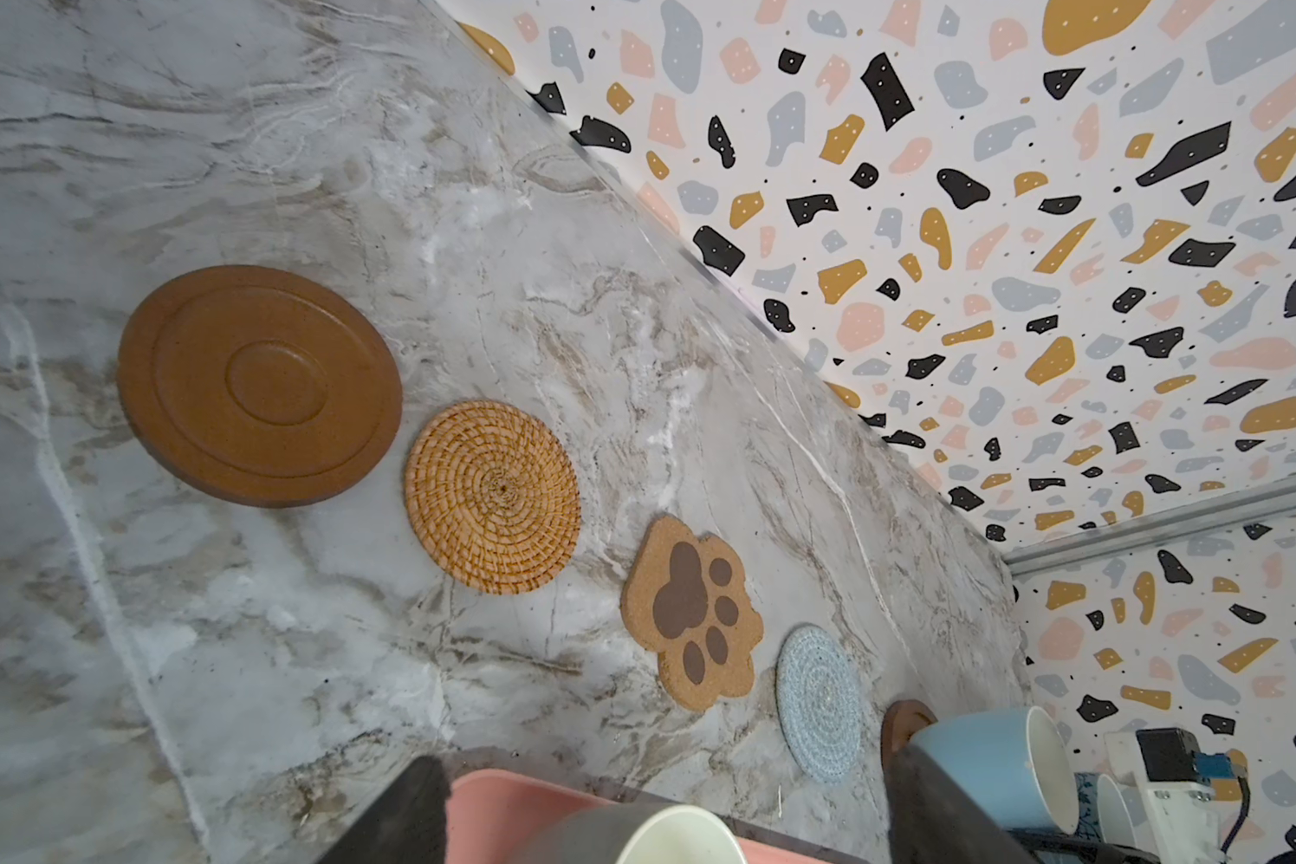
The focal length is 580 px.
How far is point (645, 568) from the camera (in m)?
0.38
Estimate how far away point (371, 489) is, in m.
0.29
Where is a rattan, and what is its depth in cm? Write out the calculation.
Pixel: (493, 503)
Edge pixels: (492, 401), (492, 593)
Apparent size = 593 - 401 = 192 px
True size ≈ 10.5 cm
Depth = focal length * true size / apparent size = 580 * 10.5 / 192 = 31.7 cm
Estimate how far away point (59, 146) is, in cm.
25.2
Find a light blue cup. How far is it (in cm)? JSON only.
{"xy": [1001, 751], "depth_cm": 44.1}
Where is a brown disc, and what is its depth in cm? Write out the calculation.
Pixel: (262, 391)
Edge pixels: (240, 503), (278, 270)
Apparent size = sqrt((278 - 240)^2 + (503 - 270)^2) = 236 px
True size ≈ 10.9 cm
Depth = focal length * true size / apparent size = 580 * 10.9 / 236 = 26.8 cm
